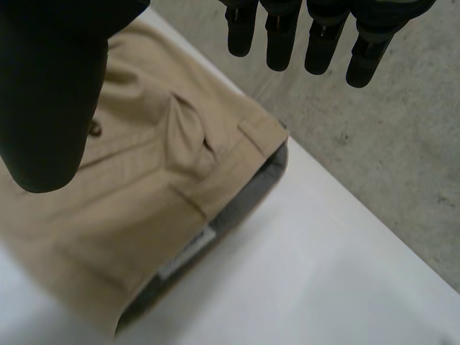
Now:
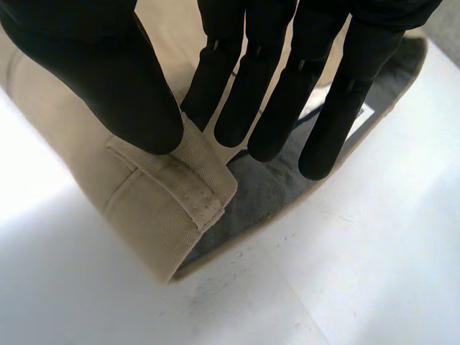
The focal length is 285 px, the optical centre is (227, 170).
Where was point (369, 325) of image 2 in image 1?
out of view
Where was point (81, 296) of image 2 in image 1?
out of view
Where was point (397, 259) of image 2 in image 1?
out of view
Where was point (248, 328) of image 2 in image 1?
out of view
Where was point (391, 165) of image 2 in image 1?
[269, 269]
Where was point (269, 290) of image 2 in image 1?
out of view
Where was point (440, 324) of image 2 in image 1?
out of view
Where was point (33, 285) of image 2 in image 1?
out of view
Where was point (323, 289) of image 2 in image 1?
out of view
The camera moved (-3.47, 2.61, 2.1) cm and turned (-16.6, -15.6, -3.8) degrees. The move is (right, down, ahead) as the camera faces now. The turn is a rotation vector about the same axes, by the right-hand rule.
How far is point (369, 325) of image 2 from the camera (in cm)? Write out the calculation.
Match in image 1: out of view, so can't triangulate
Depth ≈ 17.2 cm
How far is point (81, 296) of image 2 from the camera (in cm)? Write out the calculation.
Match in image 1: out of view, so can't triangulate
Depth ≈ 12.1 cm
